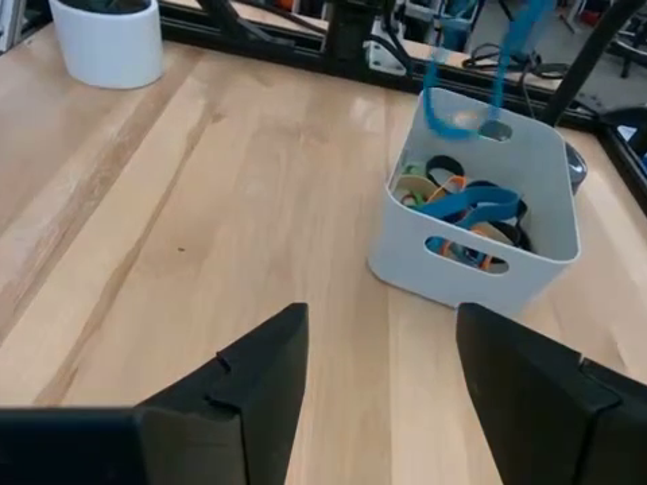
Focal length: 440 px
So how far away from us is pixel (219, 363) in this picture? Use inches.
About 2.8 in.
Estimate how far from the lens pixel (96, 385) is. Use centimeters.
About 25.0 cm.
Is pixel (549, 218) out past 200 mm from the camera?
Yes.
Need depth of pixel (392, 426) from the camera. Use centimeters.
About 26.1 cm.
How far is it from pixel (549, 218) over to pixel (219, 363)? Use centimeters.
About 33.8 cm.
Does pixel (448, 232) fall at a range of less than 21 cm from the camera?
No.
